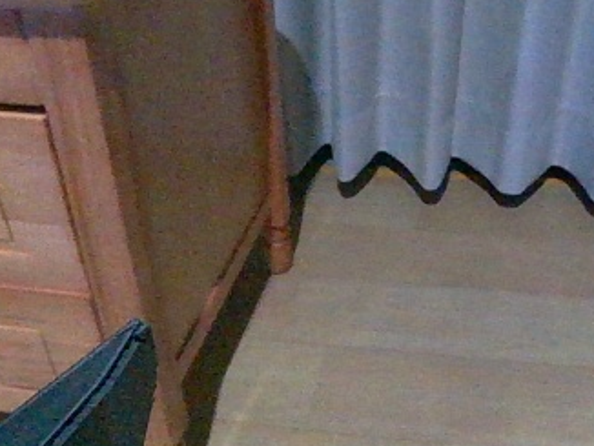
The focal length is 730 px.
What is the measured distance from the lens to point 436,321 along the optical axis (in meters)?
0.892

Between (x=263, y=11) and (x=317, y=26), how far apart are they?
247mm

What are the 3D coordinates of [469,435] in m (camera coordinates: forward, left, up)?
(0.743, -0.178, -0.220)

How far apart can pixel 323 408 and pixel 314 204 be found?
40.4 cm

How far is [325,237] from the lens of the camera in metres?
1.052

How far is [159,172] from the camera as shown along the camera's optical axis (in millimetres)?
561

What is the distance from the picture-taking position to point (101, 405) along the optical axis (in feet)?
0.288

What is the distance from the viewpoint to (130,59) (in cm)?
49.7

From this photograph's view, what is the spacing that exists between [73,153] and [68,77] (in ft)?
0.179

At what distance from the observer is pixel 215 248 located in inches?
27.20

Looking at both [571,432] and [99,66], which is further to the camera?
[571,432]

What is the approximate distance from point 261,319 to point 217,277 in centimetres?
22.6

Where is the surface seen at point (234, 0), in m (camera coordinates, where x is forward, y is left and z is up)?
(0.707, 0.060, 0.216)

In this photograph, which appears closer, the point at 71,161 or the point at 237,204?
the point at 71,161

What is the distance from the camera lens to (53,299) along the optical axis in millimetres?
563

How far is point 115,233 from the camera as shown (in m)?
0.513

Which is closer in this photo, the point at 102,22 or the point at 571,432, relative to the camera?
the point at 102,22
